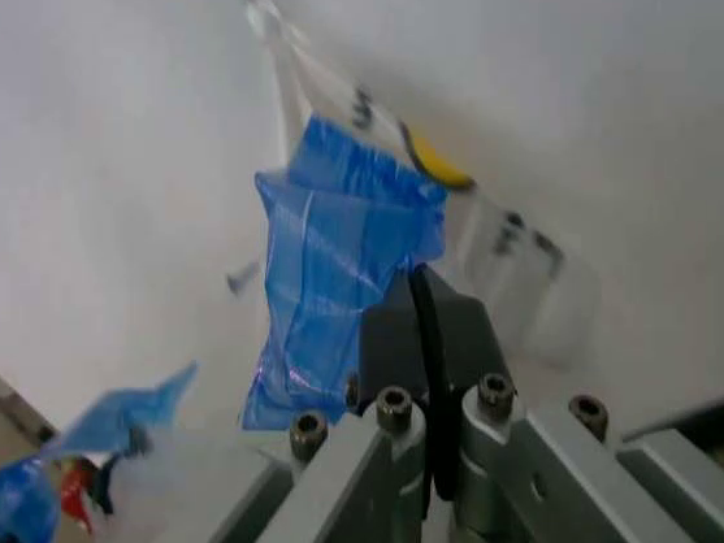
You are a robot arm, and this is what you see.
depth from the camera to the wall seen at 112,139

around 52.6 cm

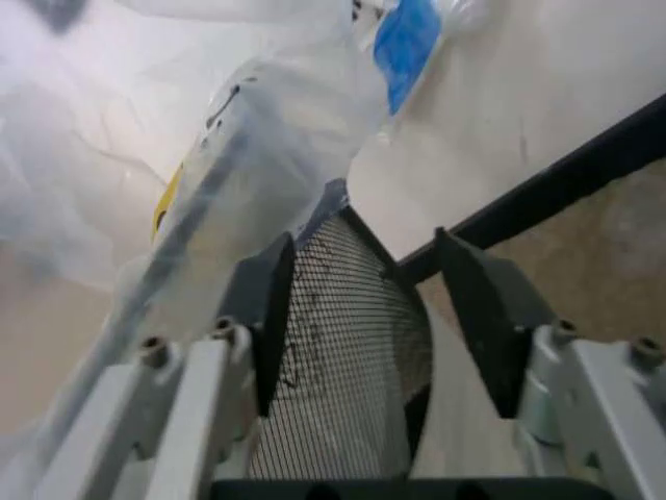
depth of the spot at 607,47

around 33.6 cm

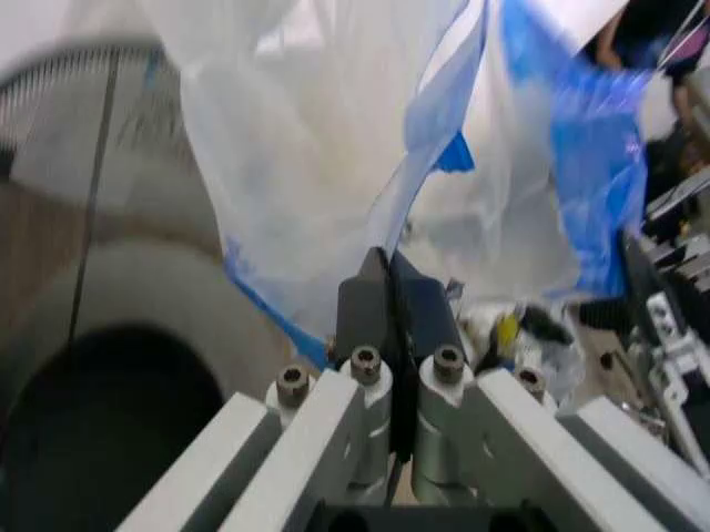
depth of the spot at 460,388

around 8.6 cm

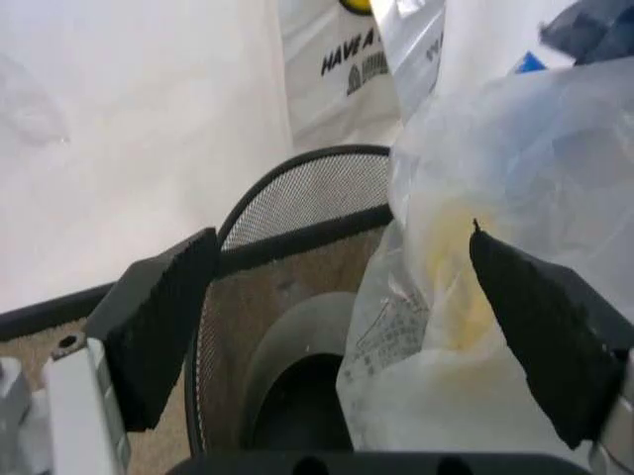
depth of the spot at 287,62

around 37.5 cm

